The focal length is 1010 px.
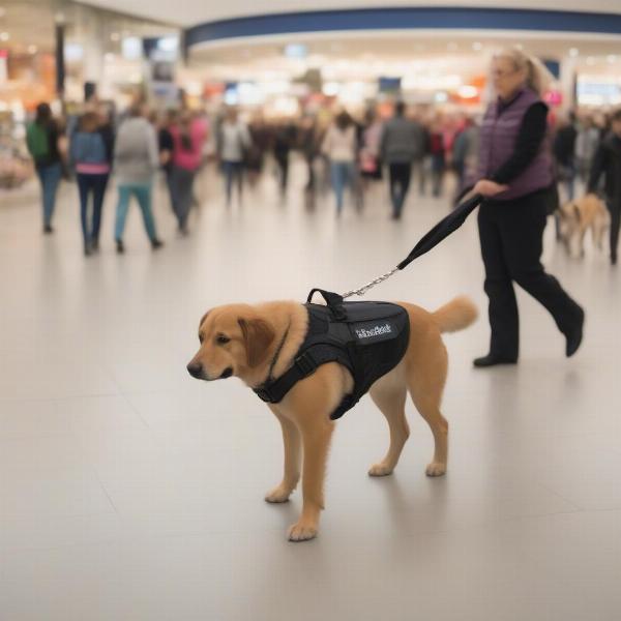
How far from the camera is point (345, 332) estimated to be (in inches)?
138

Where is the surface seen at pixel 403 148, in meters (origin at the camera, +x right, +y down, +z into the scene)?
(1.38, -2.41, 15.03)

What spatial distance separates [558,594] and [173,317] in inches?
186

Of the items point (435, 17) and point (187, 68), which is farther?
point (187, 68)

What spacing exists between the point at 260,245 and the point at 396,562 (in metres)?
8.57

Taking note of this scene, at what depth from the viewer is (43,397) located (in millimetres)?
5254

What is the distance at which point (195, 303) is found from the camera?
788 centimetres

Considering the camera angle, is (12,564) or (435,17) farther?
(435,17)

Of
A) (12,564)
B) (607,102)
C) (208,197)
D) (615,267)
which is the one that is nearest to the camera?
(12,564)

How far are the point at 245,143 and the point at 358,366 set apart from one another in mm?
14694

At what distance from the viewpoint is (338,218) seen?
1507cm

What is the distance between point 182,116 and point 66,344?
25.1ft

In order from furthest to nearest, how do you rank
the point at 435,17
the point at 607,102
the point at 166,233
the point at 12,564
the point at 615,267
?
the point at 607,102, the point at 435,17, the point at 166,233, the point at 615,267, the point at 12,564

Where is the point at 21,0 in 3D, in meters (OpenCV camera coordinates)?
(-6.87, -7.36, 23.98)

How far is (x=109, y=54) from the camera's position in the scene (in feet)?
104

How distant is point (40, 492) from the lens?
3893 mm

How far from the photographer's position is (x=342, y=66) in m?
43.1

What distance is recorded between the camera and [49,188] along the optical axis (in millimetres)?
12875

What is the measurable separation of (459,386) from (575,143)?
14129 mm

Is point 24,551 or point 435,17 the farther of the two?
point 435,17

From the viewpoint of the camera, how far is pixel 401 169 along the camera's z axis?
15.3 metres

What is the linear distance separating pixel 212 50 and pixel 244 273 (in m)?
27.5

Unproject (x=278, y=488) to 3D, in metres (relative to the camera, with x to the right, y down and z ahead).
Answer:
(-0.12, 0.67, 3.80)
